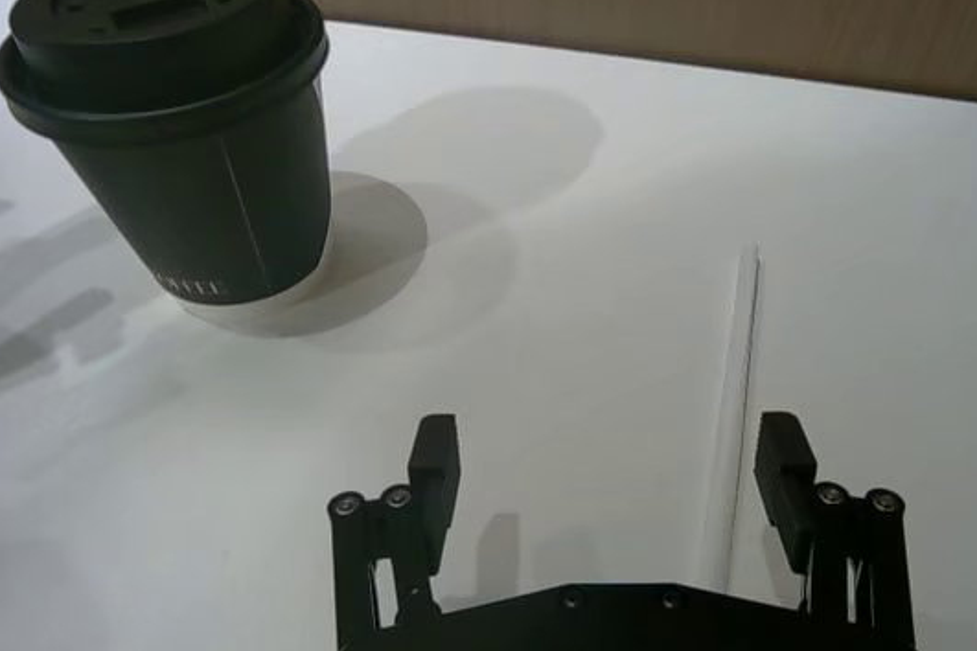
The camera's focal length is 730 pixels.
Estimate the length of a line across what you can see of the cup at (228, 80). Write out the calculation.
Actual size ~ 8.8 cm
Edge pixels: (95, 196), (314, 6)
Apparent size = sqrt((314 - 95)**2 + (196 - 6)**2) = 290 px
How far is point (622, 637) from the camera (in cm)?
10.6
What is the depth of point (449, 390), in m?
0.246
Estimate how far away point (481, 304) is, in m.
0.275
